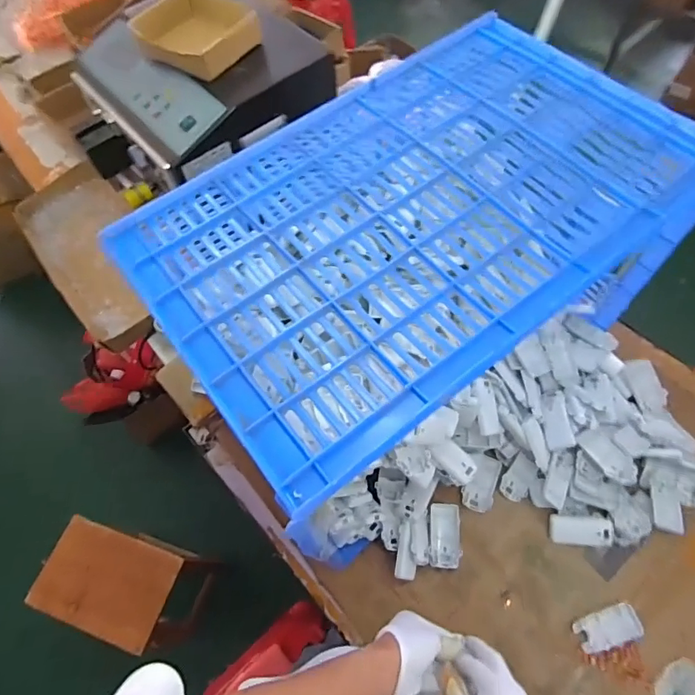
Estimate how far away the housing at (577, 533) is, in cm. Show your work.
Edge pixels: (549, 528), (614, 533)
Physical size ≈ 10.5 cm
Size in pixels = √((614 − 549)² + (533 − 528)²) = 65 px
Focal length ≈ 480 px
Distance from the camera = focal length × physical size / size in pixels = 480 × 10.5 / 65 = 77.5 cm
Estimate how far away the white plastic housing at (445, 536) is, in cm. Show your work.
Edge pixels: (444, 503), (445, 569)
Physical size ≈ 10.7 cm
Size in pixels = √((445 − 444)² + (569 − 503)²) = 66 px
Distance from the camera = focal length × physical size / size in pixels = 480 × 10.7 / 66 = 77.8 cm
